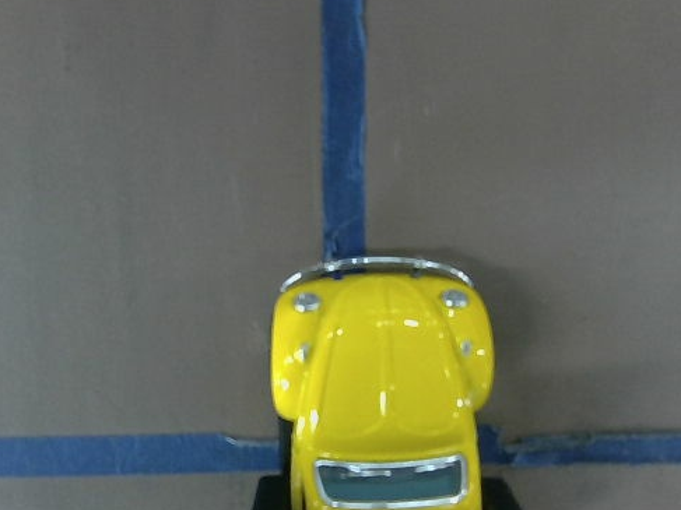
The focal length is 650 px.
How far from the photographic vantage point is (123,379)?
0.511 ft

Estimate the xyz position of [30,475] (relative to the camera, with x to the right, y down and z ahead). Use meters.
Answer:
(-0.076, 0.054, 0.156)

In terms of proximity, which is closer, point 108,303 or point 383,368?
point 383,368

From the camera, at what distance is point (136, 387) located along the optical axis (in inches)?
6.14

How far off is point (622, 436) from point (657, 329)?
0.094ft

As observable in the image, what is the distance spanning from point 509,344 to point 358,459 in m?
0.054

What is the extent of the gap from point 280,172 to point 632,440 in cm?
11.1

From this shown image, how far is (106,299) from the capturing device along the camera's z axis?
0.154m

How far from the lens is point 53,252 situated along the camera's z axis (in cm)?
15.3

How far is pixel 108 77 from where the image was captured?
0.151 metres

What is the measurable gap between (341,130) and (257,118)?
0.020m

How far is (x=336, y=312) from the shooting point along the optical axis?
0.134m

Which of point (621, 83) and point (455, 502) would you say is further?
point (621, 83)

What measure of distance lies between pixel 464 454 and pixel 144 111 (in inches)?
4.11

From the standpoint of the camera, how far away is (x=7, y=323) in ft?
0.503

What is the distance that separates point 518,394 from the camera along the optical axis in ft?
0.528

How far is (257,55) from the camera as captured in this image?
0.152 m

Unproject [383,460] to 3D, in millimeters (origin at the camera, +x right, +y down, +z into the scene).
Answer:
(9, 41, 127)

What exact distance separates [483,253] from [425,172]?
2.4 centimetres

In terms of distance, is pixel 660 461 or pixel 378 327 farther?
pixel 660 461

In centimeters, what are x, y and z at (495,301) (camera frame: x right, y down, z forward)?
(3.8, 1.1, 15.9)
